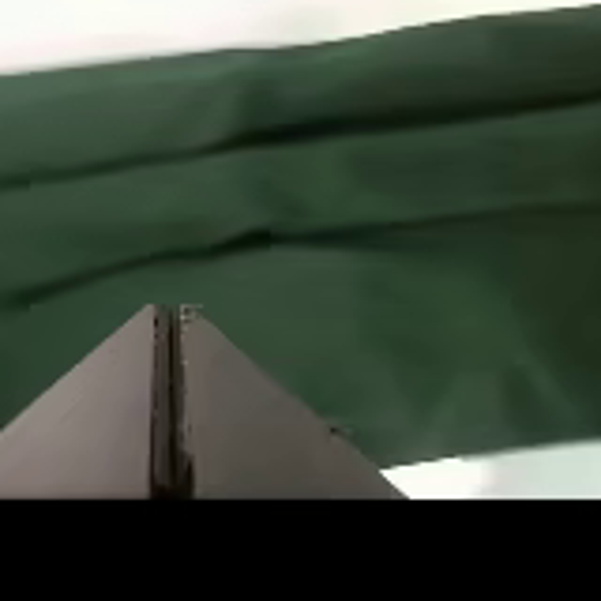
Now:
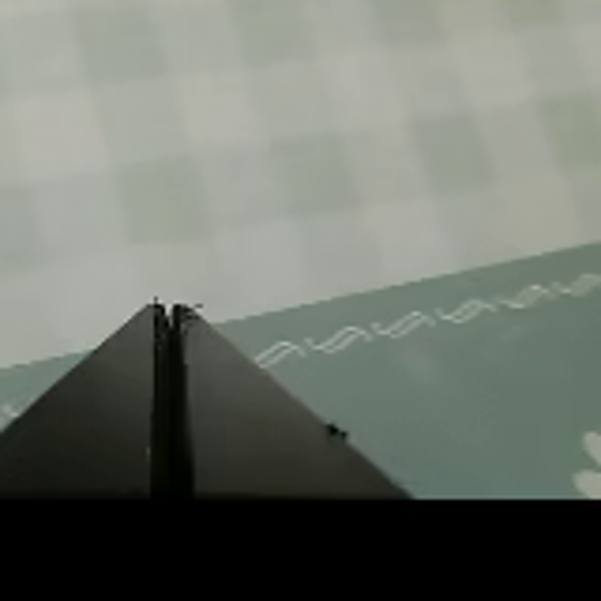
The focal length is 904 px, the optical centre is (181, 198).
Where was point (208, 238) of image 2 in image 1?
out of view
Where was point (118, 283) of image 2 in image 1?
out of view
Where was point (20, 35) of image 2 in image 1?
out of view
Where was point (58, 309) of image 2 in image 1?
out of view
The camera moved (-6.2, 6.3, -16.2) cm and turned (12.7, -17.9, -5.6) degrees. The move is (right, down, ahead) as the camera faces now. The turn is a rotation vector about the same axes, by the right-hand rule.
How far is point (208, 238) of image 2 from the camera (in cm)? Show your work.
Same point in image 1: out of view, so can't triangulate
Depth by eye ≈ 41.5 cm
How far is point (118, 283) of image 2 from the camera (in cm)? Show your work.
Same point in image 1: out of view, so can't triangulate
Depth by eye ≈ 39.8 cm
